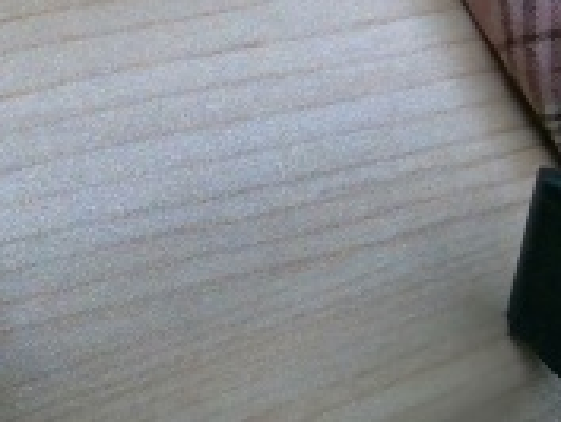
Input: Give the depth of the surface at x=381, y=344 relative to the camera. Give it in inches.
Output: 4.0 in
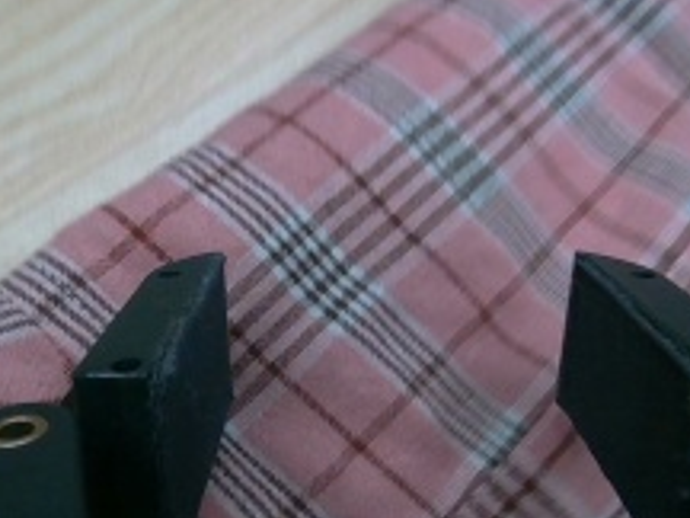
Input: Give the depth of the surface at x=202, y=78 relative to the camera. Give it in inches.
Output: 6.2 in
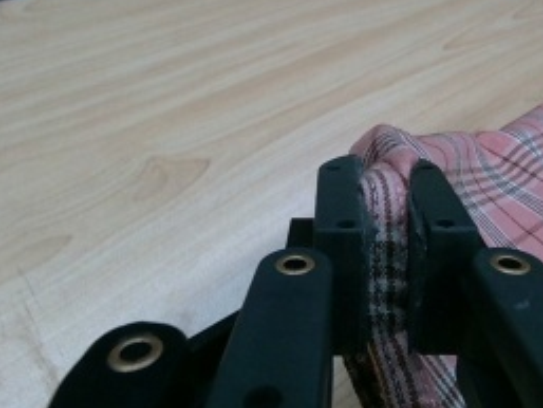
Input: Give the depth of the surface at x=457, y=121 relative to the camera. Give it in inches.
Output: 9.6 in
